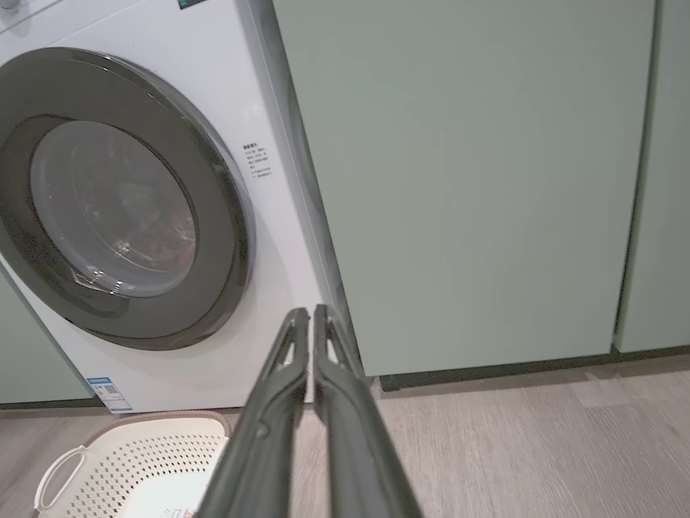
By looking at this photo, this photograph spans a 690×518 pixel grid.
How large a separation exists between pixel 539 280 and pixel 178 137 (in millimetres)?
577

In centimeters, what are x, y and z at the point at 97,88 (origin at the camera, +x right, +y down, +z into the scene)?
(-33.4, -23.2, 45.4)

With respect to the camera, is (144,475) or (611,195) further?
(144,475)

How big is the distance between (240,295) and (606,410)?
655 millimetres

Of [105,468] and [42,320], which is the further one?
[42,320]

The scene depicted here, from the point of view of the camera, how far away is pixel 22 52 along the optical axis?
449 millimetres

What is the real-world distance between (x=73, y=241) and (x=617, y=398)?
1026mm

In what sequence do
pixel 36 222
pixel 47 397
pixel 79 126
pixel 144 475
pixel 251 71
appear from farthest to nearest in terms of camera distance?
pixel 47 397 > pixel 144 475 > pixel 36 222 > pixel 79 126 > pixel 251 71

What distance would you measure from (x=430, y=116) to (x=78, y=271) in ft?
2.19

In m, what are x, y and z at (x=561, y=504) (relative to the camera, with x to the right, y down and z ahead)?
(0.309, 0.350, 0.531)

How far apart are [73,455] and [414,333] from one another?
0.63 meters

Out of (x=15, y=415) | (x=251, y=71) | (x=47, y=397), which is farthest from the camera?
(x=15, y=415)

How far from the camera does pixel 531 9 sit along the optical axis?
42.9cm

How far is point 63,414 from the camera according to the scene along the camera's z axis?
92.9 cm

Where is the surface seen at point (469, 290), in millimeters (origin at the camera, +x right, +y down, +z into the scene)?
(200, 52, 604)

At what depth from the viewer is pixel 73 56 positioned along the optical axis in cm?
43.8

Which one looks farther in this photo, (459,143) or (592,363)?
(592,363)

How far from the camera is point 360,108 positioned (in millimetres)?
481

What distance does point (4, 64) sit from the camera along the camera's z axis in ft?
1.47

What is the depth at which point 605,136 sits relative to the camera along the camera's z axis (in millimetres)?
491

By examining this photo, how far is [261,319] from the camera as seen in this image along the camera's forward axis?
65.0 cm

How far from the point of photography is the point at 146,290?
64.6 cm

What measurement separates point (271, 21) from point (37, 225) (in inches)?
21.12
